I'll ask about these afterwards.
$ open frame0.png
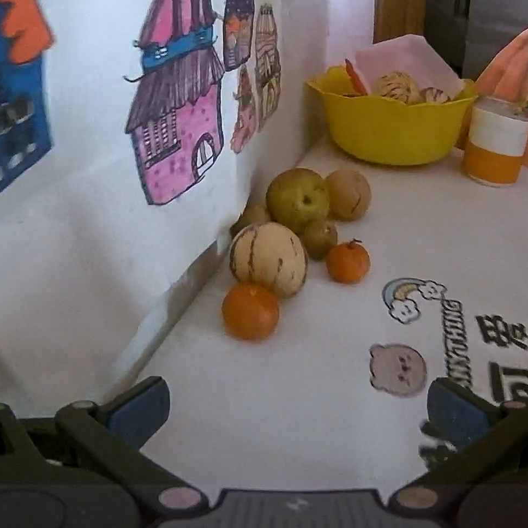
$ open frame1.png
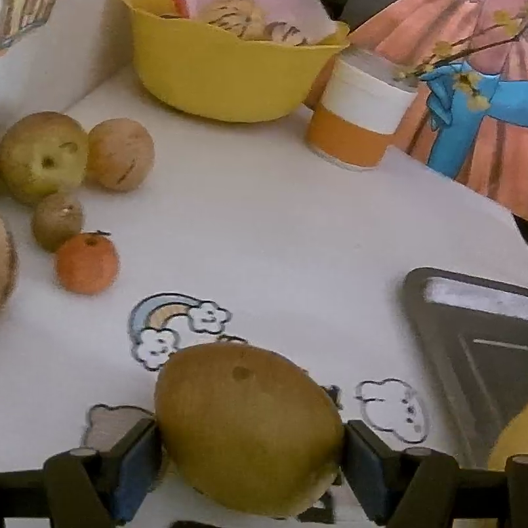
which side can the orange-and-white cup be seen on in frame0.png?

right

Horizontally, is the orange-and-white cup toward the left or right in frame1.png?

right

